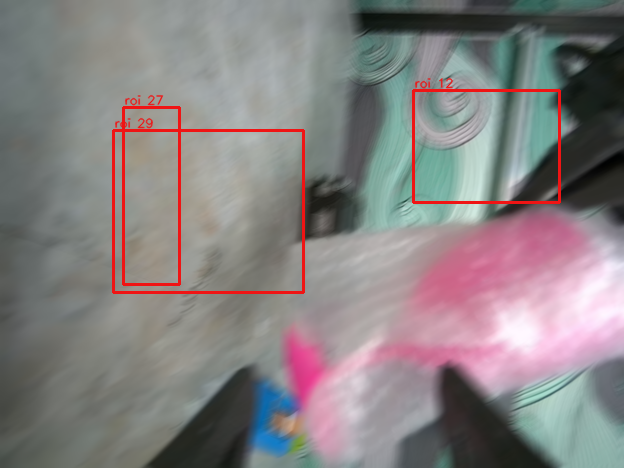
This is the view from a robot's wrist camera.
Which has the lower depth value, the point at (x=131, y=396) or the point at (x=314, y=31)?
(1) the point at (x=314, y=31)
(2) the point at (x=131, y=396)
2

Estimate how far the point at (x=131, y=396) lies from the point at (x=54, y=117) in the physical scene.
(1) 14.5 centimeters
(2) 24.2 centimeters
1

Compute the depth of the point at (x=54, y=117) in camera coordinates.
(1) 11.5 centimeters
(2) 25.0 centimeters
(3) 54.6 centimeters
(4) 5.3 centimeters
1

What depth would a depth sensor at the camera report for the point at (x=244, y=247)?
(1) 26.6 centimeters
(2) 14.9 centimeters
1

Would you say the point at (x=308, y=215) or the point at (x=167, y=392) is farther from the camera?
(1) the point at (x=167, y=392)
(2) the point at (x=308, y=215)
2

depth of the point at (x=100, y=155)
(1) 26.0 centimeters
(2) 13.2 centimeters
2

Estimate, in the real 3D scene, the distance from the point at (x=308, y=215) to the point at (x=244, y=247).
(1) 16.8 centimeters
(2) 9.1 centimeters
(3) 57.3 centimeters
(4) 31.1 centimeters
1

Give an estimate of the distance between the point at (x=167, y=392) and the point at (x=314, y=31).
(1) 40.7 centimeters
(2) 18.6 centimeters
1

